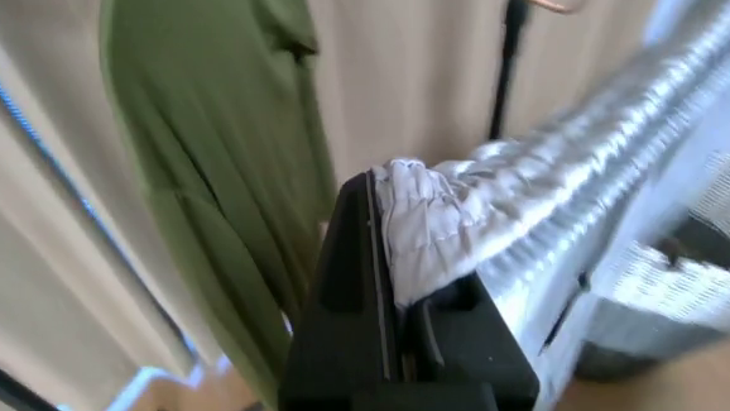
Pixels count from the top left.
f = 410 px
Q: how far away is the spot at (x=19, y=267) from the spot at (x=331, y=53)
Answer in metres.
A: 0.651 m
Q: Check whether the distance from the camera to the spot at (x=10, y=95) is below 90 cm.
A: yes
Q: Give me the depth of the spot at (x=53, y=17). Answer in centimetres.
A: 50.8 cm
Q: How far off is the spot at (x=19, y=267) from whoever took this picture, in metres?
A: 0.669 m
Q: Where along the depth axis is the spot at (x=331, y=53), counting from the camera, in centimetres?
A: 73.1 cm
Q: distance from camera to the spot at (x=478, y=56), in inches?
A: 35.1 in
